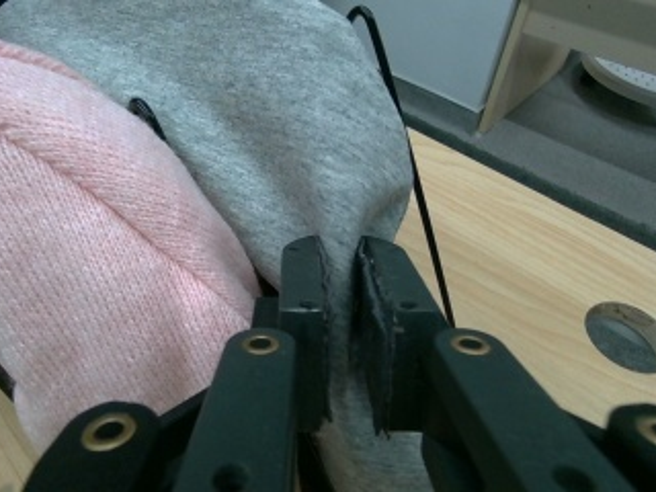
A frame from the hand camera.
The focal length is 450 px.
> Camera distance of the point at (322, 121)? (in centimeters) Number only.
11
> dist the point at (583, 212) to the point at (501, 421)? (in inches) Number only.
53
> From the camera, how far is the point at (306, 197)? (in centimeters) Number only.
11
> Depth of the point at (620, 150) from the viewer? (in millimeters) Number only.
1394
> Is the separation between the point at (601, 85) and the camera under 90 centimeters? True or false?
false
